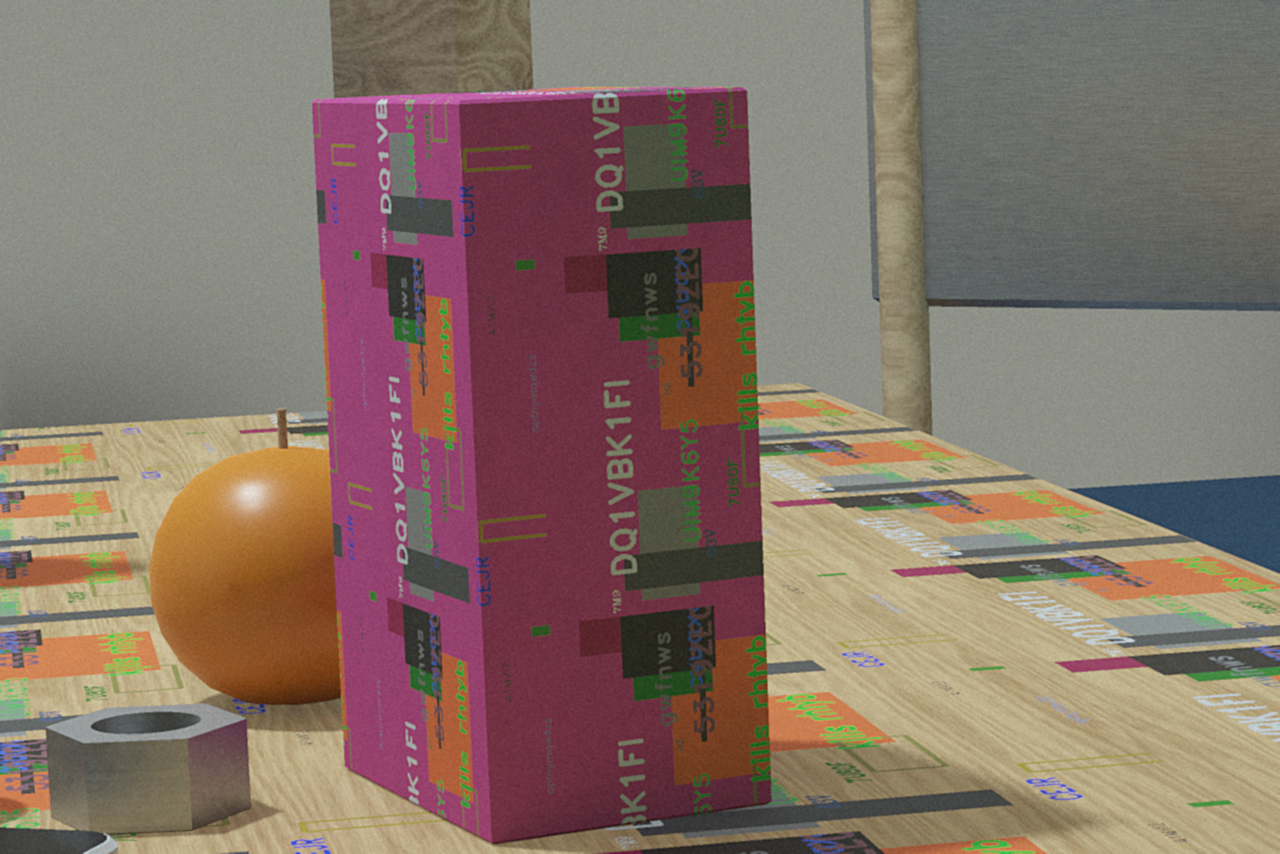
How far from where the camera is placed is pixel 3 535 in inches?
46.89

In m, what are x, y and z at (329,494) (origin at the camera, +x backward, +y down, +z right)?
(-0.842, 0.017, -0.077)

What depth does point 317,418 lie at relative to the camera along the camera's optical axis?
1522mm

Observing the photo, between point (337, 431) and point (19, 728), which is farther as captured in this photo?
point (19, 728)

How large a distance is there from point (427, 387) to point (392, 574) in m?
0.051

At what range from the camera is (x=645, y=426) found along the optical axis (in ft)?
2.341

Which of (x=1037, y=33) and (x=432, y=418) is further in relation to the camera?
(x=1037, y=33)

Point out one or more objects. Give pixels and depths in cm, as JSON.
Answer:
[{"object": "box", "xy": [545, 453], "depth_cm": 70.4}]

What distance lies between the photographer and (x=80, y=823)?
2.409 ft

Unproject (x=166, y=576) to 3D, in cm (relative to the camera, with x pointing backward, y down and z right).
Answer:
(-84.6, 3.7, -11.8)

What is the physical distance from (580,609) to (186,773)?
0.094 metres

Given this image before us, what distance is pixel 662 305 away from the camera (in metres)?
0.713

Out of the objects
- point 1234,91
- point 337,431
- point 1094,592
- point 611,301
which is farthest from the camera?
point 1234,91

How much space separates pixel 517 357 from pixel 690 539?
0.057 m

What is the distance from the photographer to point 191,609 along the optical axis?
840 millimetres

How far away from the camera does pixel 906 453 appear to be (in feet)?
4.330

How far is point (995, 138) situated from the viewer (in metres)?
1.876

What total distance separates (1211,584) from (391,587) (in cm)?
33.1
